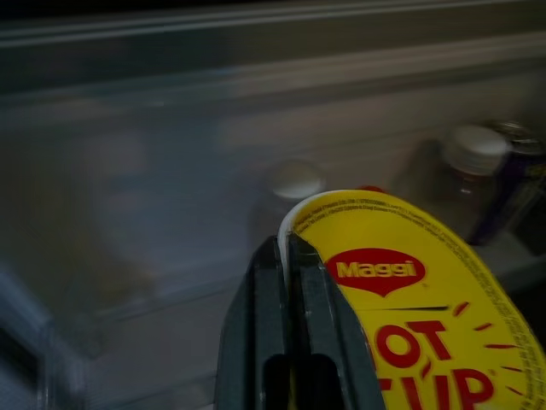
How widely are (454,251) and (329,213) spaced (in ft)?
0.177

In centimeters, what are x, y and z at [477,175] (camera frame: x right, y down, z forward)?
(16.0, -2.3, 27.1)

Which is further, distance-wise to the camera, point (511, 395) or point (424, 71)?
point (424, 71)

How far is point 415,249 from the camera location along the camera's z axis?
0.141m

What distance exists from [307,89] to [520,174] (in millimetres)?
207

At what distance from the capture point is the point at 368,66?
0.665ft

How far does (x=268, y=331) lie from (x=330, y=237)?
0.072 meters

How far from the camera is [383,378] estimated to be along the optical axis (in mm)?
107

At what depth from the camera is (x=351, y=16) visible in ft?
0.574

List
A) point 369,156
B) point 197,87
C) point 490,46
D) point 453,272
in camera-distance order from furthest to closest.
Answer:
1. point 369,156
2. point 490,46
3. point 197,87
4. point 453,272

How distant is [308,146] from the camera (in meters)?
0.254

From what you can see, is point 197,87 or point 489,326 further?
point 197,87

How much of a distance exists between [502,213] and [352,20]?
0.239m

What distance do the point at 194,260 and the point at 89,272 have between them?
0.270 ft

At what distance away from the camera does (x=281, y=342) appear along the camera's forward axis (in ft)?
0.224

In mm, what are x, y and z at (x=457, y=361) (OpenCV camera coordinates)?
(62, 53, 115)

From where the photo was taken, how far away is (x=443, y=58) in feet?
0.714

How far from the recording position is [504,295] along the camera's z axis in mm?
132

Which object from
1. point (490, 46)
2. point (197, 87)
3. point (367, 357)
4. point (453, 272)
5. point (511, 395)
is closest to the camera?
point (367, 357)

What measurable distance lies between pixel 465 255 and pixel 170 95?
0.159 metres

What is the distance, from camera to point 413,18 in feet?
0.614

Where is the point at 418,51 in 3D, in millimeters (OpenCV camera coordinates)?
(86, -92, 206)
